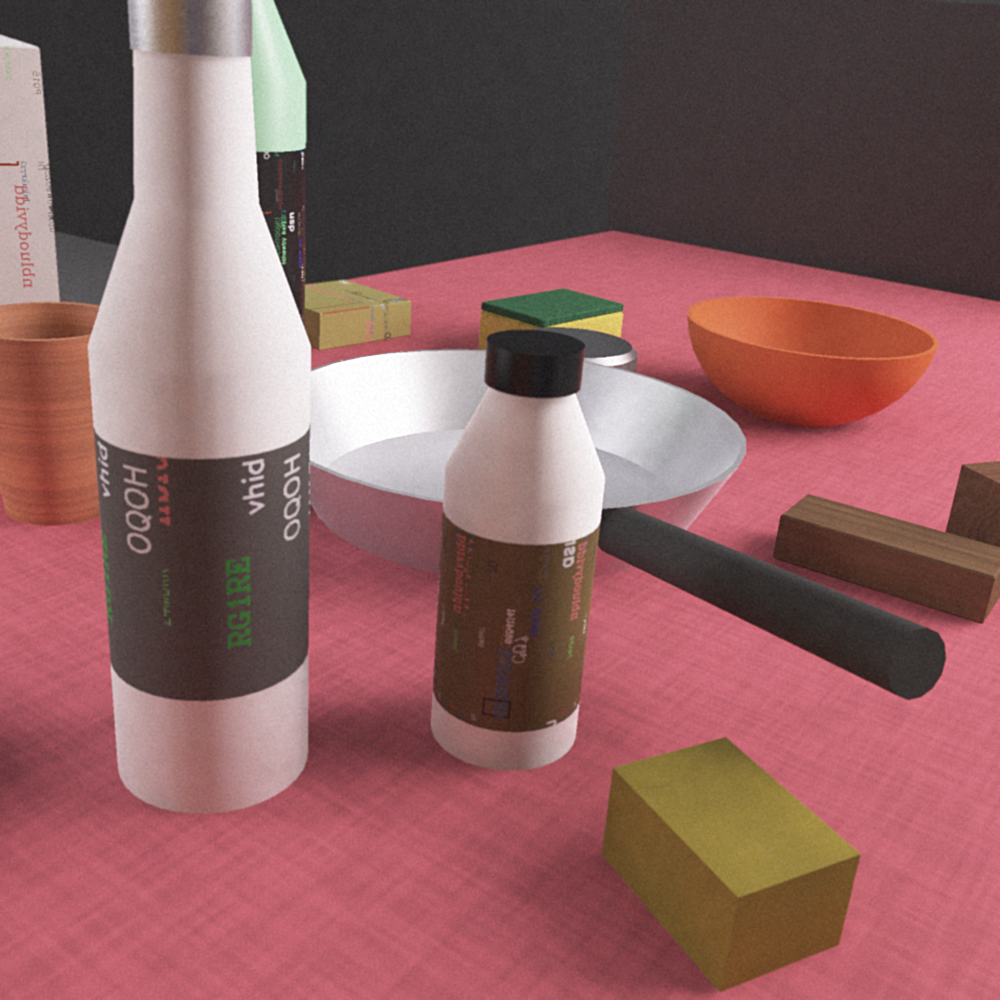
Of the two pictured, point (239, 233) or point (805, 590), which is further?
point (805, 590)

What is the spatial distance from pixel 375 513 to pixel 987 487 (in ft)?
0.95

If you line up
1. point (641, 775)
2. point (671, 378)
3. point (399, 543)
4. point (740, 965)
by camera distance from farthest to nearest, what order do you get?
point (671, 378) → point (399, 543) → point (641, 775) → point (740, 965)

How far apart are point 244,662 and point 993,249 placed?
104.2 centimetres

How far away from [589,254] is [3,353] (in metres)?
0.84

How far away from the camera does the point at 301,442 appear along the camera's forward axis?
12.69 inches

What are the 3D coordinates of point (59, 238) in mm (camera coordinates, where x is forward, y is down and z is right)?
(4426, -1016, -1711)

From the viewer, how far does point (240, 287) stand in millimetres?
295

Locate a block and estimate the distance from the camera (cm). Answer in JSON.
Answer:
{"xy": [728, 860], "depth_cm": 29.5}

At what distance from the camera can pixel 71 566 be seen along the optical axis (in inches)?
19.14

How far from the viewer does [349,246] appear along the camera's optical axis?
3783 mm

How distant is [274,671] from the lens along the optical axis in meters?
0.34

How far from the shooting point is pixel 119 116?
13.683ft

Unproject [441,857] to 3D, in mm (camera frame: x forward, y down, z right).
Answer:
(334, 105, -17)

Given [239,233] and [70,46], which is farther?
[70,46]

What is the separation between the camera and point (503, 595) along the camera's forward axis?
1.150ft

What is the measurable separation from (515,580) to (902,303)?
889 mm

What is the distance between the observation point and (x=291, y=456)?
31.8 centimetres
